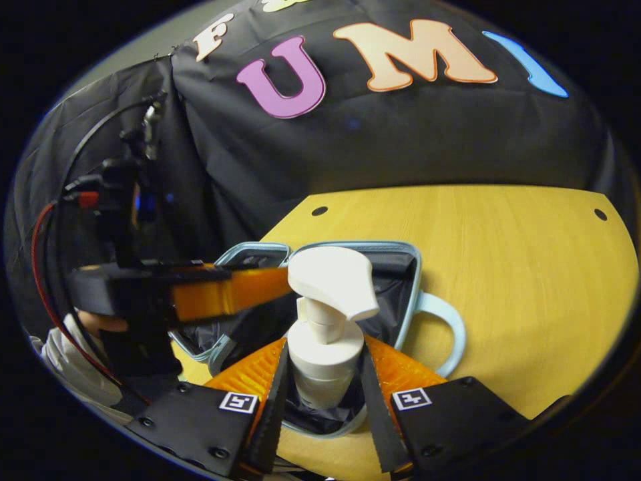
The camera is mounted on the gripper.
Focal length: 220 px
- how much further is point <205, 168> than the white pump bottle near <326, 347> from the cam
Use cm. Just the number.
= 73.7
- Point <487, 195> from the white pump bottle near <326, 347>, distance, in cm? Just the number.
= 59.1
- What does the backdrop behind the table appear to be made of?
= It appears to be made of black fabric.
- depth from camera for point <349, 183>
Use cm. Just the number.
= 68.3
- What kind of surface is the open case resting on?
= It is resting on a light, wood-grained tabletop.
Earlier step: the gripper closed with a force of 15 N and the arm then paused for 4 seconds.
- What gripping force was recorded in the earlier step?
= The recorded gripping force was 15 N.
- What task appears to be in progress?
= Handling a pump bottle over an open case
